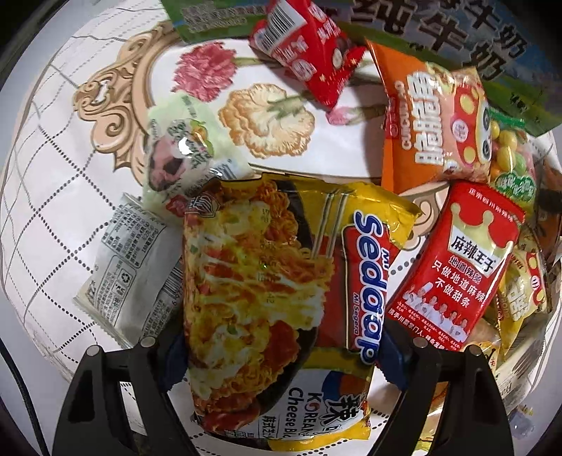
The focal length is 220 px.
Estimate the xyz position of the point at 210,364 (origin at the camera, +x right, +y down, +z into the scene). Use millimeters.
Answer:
(-25, 45, 64)

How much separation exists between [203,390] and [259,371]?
0.02 metres

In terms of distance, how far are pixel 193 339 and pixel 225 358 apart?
1.4 cm

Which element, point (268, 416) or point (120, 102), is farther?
point (120, 102)

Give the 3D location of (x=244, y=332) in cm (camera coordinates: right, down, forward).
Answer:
(-1.3, 3.2, 6.8)

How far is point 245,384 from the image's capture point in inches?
2.43

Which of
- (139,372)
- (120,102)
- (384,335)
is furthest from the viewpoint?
(120,102)

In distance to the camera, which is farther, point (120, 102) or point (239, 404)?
point (120, 102)

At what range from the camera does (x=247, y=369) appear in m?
0.06

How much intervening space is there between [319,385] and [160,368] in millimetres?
55

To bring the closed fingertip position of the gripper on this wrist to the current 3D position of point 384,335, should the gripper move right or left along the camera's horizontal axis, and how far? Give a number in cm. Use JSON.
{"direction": "right", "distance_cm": 4.0}

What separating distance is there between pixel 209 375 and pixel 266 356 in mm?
23

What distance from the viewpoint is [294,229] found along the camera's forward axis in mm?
97

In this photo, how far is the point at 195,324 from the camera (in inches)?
2.73

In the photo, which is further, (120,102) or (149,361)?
(120,102)

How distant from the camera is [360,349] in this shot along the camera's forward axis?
66 millimetres

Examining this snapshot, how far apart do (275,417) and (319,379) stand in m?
0.02

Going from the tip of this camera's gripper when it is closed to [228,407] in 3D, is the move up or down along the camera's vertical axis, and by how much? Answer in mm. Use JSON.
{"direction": "down", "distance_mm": 27}

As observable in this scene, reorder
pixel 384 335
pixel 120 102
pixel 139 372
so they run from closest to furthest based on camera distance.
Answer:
pixel 139 372 → pixel 384 335 → pixel 120 102

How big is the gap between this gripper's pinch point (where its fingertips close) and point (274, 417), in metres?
0.08

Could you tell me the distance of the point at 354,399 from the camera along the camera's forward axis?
6.1 cm

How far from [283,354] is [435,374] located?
52 mm

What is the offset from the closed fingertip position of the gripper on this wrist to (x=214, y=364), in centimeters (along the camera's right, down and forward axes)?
(-2.3, 1.0, -6.7)

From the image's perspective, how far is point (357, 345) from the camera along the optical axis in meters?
0.07

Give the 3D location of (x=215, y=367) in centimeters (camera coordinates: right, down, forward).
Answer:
(-2.3, 4.6, 6.4)

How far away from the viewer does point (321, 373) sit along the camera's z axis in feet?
0.21

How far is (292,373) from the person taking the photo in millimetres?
63
